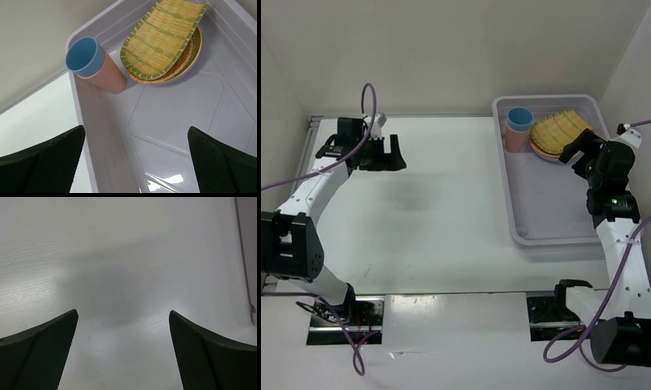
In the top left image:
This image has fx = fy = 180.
Which way is the squarish yellow woven plate at (163, 38) from the fingertips, left or right, and how far in centimeters? Format: JSON Use signs: + is right. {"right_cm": 5.6}
sideways move needed to align with the coral cup at (111, 78) in centimeters? Format: JSON Positive means right. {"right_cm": -7.2}
From the wrist camera view, how far is the blue cup at (85, 56) from the fingertips in centimeters? Format: JSON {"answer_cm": 33.1}
How far ahead along the tool axis is the squarish yellow woven plate at (163, 38) from the TCP in centimeters? Format: JSON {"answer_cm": 33.6}
How far ahead of your fingertips is the coral cup at (111, 78), counting only the way the gripper faces in centimeters? Format: JSON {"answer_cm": 24.6}
